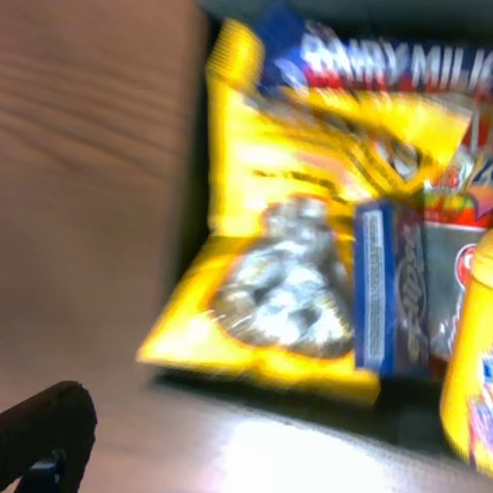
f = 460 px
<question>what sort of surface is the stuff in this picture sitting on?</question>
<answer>it's a brown, wooden-looking surface with a bit of glare on it.</answer>
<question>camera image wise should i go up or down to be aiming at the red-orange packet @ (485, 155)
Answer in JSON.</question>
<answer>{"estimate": "up"}</answer>
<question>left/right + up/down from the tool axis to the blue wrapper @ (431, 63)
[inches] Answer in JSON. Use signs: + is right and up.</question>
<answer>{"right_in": 1.8, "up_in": 2.5}</answer>
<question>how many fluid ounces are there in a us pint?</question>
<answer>there are 16 us fluid ounces in a us pint.</answer>
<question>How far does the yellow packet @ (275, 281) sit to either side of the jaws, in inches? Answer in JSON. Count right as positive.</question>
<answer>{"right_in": -0.7}</answer>
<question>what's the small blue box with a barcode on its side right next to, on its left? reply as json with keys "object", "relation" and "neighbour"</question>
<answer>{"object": "small blue box", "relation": "next to", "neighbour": "yellow packet"}</answer>
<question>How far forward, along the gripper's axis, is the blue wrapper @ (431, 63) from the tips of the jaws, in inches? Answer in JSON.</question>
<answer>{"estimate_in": 4.9}</answer>
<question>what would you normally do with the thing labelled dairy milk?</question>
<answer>it's chocolate, so you'd normally eat it as a sweet snack.</answer>
